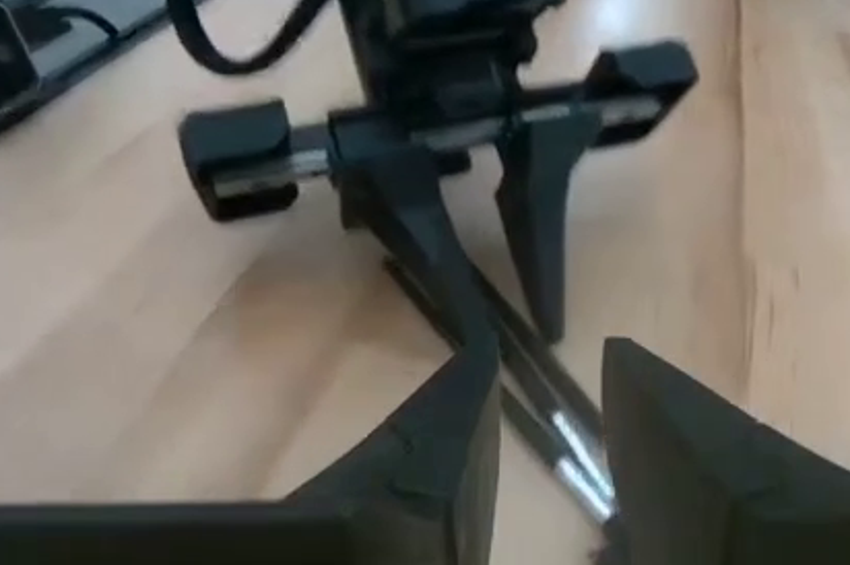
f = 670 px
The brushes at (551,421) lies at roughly 0.210 m from the camera.
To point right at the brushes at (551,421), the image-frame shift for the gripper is down.
